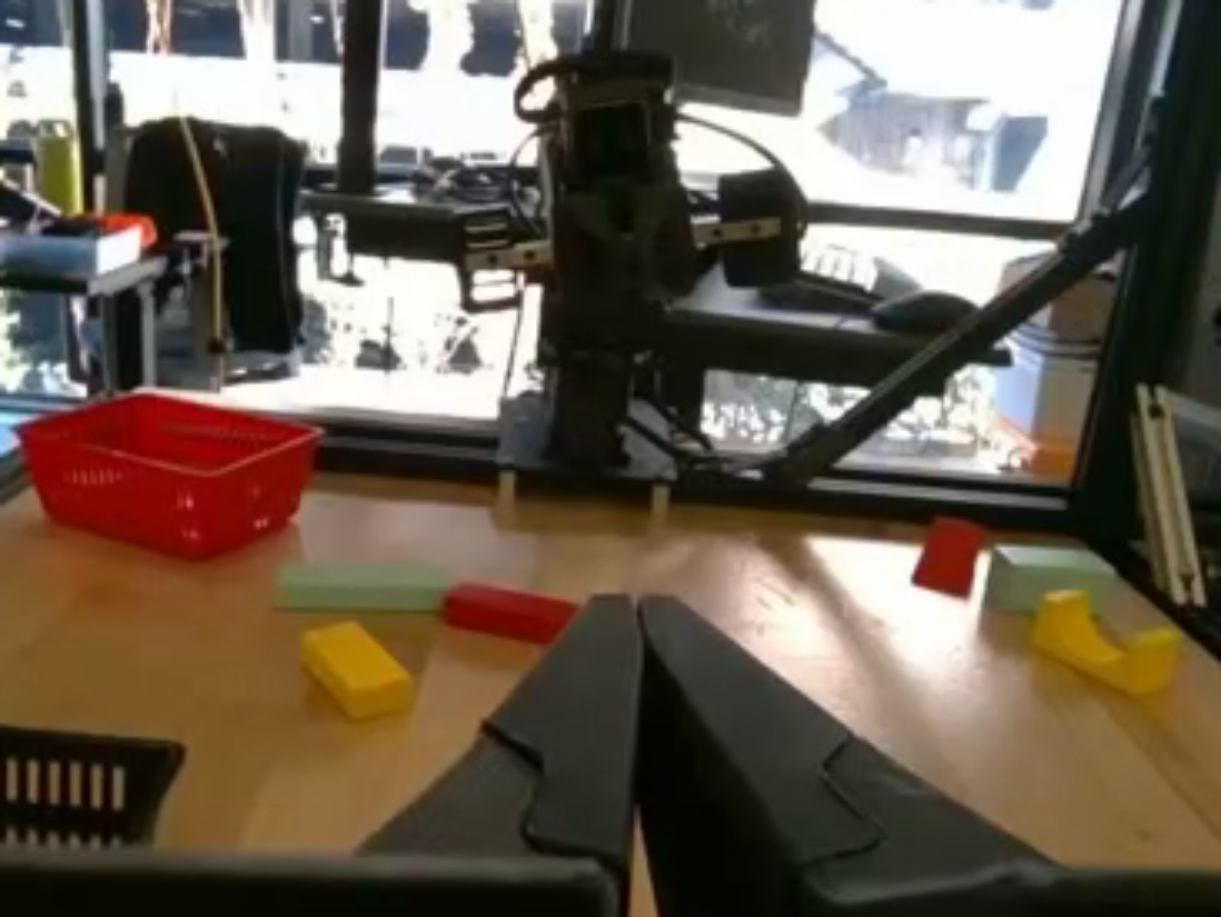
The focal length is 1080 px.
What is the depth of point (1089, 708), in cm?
53.4
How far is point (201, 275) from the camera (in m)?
2.814
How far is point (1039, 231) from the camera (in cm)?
351.3
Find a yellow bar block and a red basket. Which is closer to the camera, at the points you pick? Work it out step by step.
Yellow bar block: pixel (348, 658), depth ≈ 49.8 cm
Red basket: pixel (175, 475), depth ≈ 61.7 cm
Depths: 49.8 < 61.7
Closer: yellow bar block
